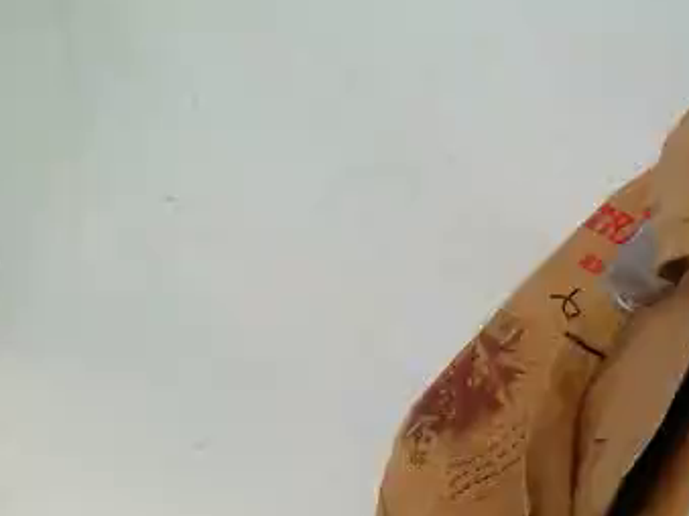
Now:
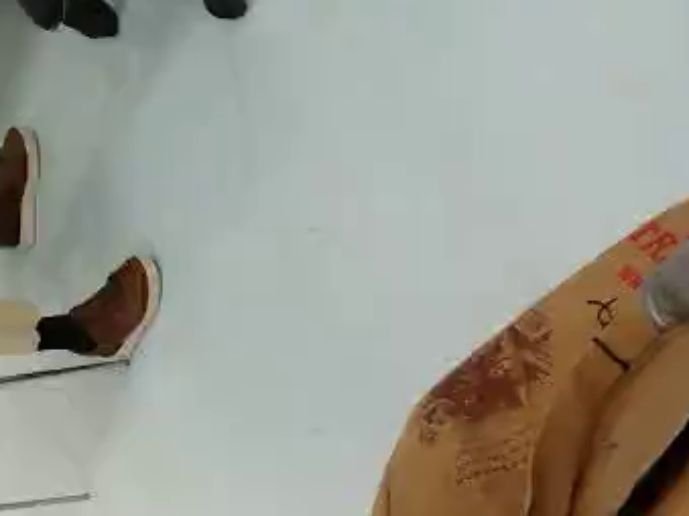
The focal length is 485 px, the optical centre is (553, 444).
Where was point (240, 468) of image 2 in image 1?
[108, 493]
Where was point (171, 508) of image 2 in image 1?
out of view
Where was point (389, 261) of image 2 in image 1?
[267, 237]
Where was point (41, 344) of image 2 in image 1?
out of view
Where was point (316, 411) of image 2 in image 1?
[193, 422]
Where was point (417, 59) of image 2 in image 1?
out of view
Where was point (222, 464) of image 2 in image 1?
[85, 489]
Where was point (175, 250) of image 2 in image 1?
[0, 231]
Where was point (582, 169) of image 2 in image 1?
[495, 124]
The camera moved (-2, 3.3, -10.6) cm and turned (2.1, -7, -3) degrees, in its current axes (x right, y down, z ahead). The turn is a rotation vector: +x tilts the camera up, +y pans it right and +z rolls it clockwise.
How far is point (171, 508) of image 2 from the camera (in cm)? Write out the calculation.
In image 1: out of view, so can't triangulate
Estimated depth ≈ 130.7 cm
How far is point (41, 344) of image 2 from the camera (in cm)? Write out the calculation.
In image 1: out of view, so can't triangulate
Estimated depth ≈ 105.1 cm
